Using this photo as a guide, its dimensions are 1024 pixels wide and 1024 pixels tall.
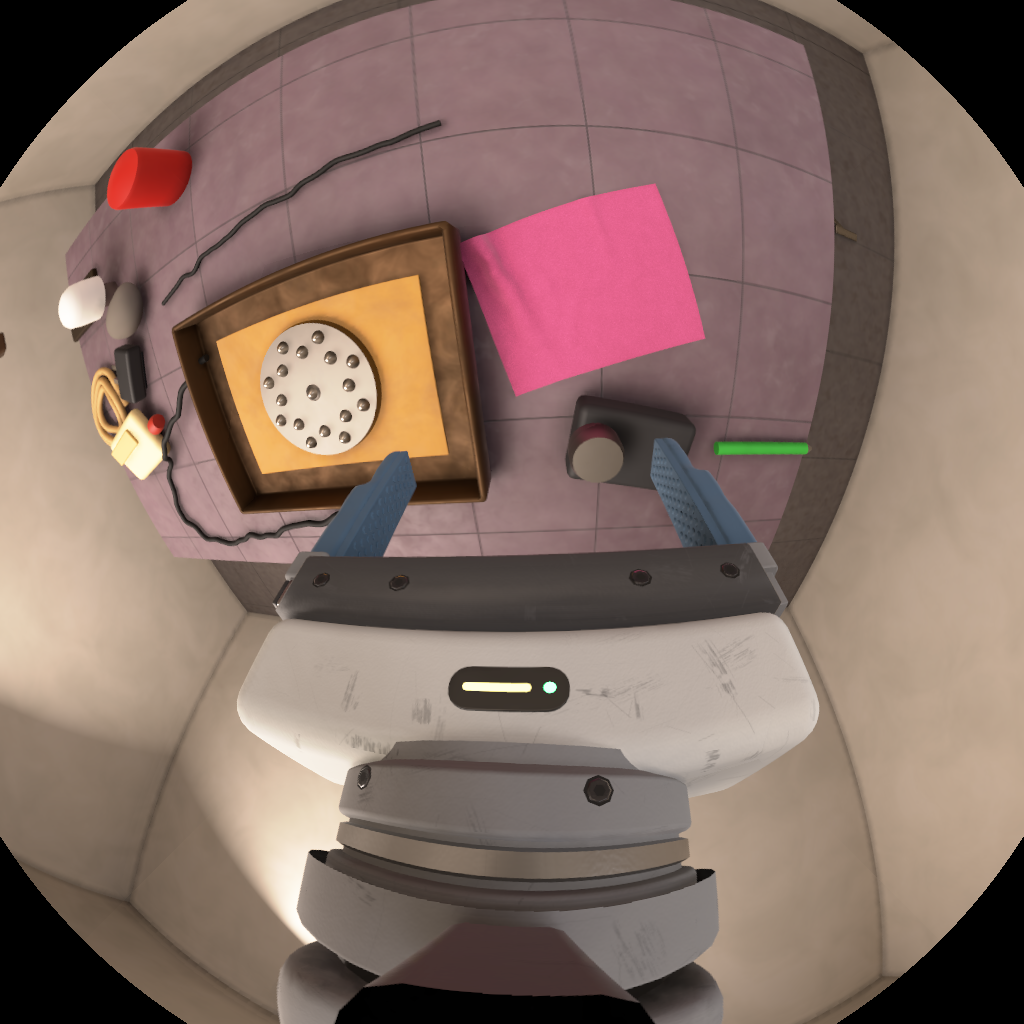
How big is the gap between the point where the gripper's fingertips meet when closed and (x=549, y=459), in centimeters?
42.8

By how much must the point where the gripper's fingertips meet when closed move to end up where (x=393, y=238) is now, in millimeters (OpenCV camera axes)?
(-150, -305, 174)

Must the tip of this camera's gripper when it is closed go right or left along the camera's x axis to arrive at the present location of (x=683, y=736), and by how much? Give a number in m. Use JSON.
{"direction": "right", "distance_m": 0.017}

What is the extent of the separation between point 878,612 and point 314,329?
2.238 m

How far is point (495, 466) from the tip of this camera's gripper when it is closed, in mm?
438

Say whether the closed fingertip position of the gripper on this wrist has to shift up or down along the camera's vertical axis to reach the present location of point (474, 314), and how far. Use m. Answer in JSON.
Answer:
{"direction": "up", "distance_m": 0.250}

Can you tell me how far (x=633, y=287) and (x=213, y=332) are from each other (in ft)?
2.281

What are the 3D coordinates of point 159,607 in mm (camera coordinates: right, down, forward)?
(-2150, 582, 1431)

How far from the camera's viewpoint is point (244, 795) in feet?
3.754

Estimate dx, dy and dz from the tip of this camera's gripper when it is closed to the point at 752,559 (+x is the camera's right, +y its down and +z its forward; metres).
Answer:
(0.046, 0.033, -0.093)

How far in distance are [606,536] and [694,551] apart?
0.612 m

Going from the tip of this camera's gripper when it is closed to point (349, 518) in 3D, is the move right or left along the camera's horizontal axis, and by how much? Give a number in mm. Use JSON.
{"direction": "left", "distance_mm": 65}

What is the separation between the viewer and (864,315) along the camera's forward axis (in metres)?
0.843

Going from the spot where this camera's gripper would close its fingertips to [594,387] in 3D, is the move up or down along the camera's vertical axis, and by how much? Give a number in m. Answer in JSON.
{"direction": "up", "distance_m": 0.160}

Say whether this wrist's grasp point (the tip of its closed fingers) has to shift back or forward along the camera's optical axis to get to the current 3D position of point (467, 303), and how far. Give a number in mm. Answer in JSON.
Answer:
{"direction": "forward", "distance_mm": 271}

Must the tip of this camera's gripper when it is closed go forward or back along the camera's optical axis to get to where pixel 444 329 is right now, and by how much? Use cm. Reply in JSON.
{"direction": "forward", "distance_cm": 29.4}

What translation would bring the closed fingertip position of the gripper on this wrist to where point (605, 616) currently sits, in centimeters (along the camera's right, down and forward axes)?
(0.9, 4.2, -9.9)

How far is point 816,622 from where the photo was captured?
155.0 centimetres

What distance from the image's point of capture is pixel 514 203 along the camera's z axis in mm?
356

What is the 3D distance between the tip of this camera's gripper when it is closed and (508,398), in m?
0.392
